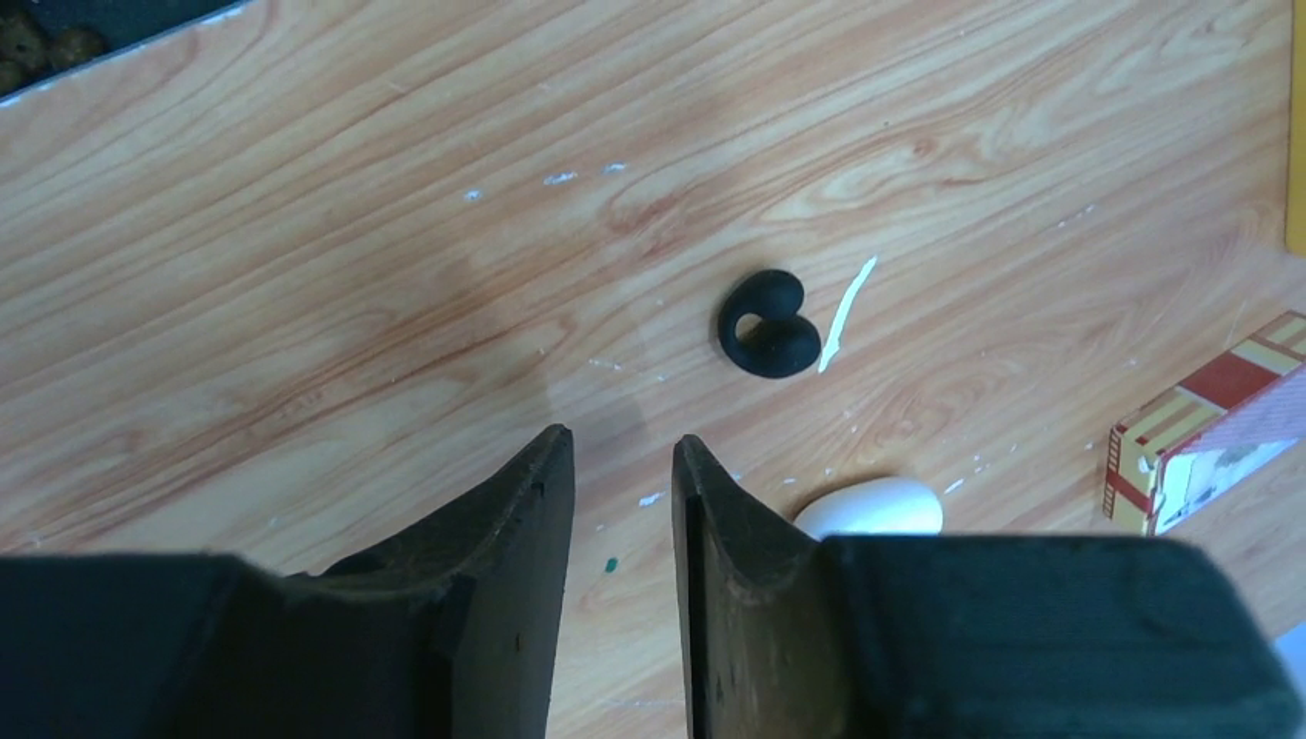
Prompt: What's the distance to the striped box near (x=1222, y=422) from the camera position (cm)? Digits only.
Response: 25.1

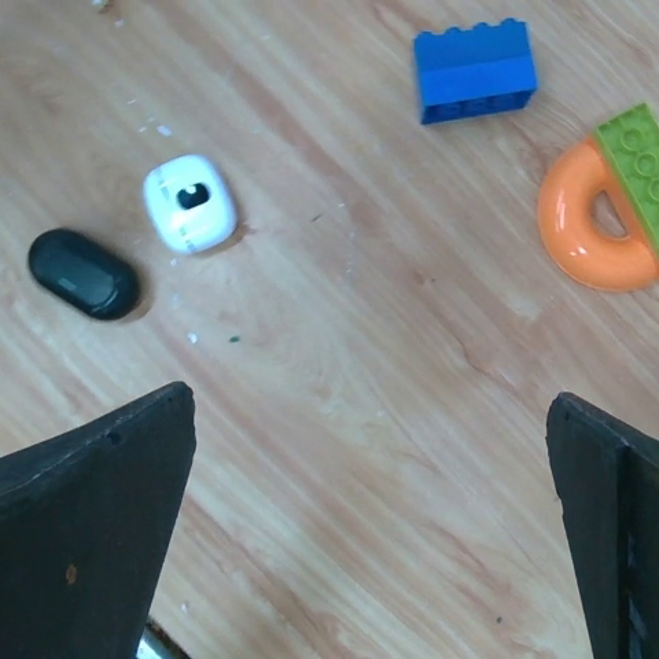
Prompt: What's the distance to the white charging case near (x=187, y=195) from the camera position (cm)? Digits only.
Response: 33.0

